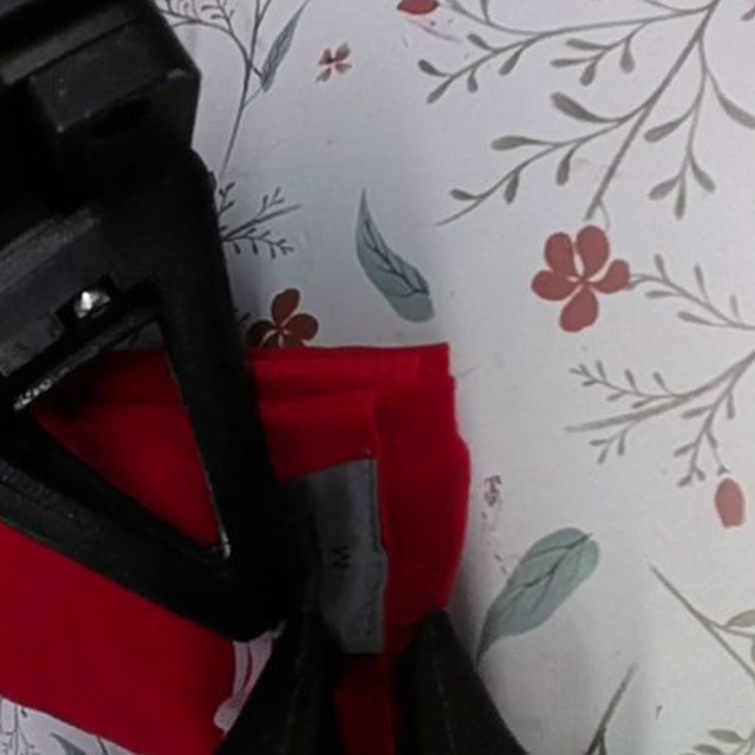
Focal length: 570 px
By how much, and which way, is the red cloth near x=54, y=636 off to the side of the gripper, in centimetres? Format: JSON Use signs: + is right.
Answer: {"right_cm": -8.9}
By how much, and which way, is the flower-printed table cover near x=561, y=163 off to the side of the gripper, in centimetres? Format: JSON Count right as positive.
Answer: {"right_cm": 3.7}
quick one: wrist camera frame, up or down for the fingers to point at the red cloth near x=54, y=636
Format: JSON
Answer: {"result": "down"}
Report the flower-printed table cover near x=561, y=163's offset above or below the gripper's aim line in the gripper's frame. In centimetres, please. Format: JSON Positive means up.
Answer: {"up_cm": 7.4}
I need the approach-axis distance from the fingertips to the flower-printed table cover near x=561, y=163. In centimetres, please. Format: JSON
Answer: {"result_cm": 4.7}
